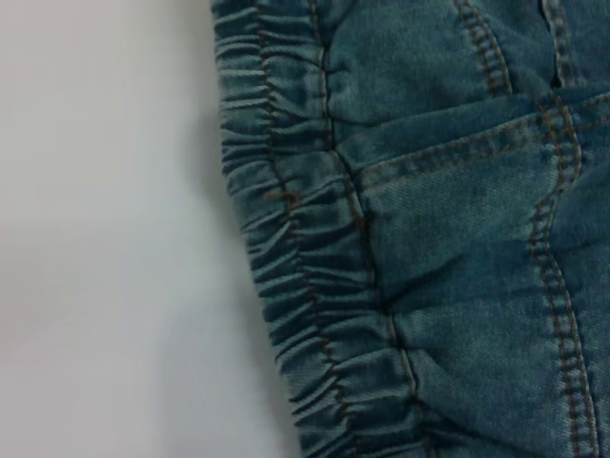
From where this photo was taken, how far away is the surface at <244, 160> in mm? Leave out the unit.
225
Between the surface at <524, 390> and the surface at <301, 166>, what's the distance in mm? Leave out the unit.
109
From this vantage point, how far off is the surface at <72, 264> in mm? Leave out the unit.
220
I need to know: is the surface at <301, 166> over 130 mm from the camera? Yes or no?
yes
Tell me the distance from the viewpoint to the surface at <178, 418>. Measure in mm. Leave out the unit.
207
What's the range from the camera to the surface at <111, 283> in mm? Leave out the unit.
219
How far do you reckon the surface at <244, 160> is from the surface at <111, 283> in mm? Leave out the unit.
68
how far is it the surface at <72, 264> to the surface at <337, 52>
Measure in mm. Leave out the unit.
134
